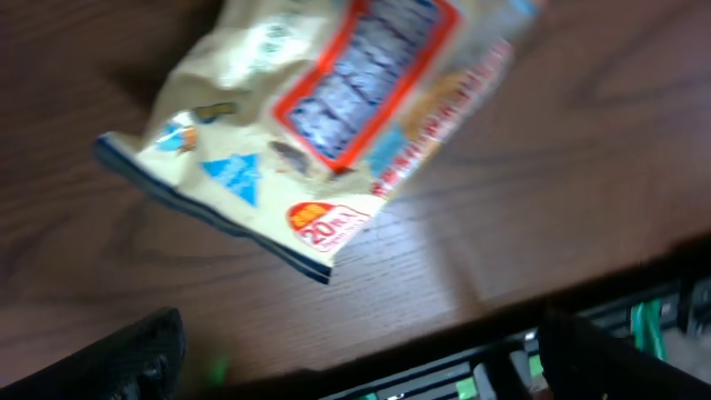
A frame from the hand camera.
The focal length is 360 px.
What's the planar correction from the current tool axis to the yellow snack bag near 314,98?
Left by 0.7 in, then up by 1.7 in
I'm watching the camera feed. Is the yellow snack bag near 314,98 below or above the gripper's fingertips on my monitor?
Above
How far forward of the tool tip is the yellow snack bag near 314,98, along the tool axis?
Roughly 3.6 in
